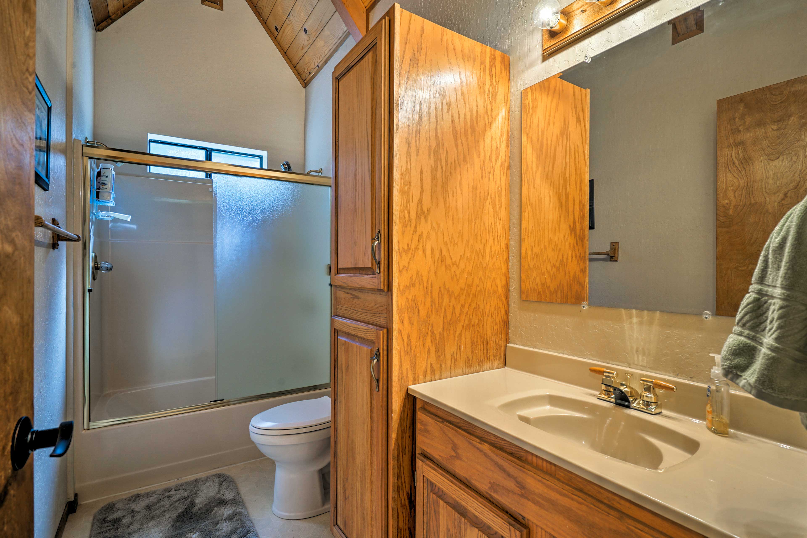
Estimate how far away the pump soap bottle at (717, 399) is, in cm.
88.6
